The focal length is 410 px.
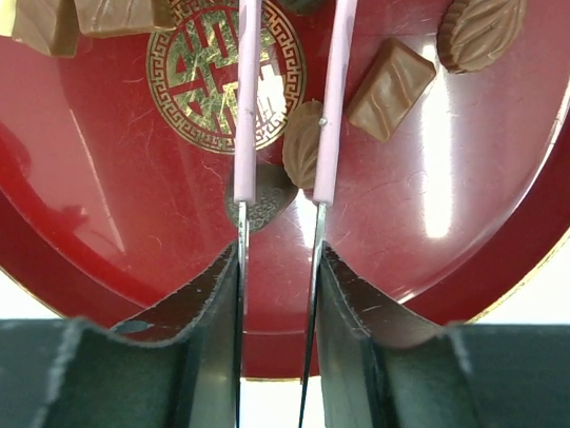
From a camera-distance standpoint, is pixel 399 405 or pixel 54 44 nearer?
pixel 399 405

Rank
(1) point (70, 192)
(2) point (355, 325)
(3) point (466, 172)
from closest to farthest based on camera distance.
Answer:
(2) point (355, 325)
(3) point (466, 172)
(1) point (70, 192)

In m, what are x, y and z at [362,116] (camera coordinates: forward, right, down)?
(0.157, 0.030, -0.038)

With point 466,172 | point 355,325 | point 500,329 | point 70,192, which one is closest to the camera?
point 500,329

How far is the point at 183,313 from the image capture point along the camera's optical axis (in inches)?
3.26

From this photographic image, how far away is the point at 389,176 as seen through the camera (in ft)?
0.60

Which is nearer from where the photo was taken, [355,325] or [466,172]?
[355,325]

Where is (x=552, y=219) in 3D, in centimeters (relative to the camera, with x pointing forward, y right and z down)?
(16.3, 10.7, 0.2)

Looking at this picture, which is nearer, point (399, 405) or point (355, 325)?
point (399, 405)

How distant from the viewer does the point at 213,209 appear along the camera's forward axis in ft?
0.67

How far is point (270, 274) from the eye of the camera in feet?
0.70

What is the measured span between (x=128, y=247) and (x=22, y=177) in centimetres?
6.4

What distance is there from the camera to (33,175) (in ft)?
0.69

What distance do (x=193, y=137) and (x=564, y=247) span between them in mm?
177

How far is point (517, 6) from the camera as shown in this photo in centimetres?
13.6

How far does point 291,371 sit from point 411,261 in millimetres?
82

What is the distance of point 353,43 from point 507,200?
0.10 metres

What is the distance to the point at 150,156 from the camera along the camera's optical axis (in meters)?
0.20

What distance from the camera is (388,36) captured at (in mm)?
158

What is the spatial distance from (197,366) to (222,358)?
25 millimetres

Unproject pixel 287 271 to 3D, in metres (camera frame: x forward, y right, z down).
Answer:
(0.213, 0.001, 0.029)

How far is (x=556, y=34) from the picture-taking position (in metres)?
0.15

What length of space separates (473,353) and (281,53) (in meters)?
0.15
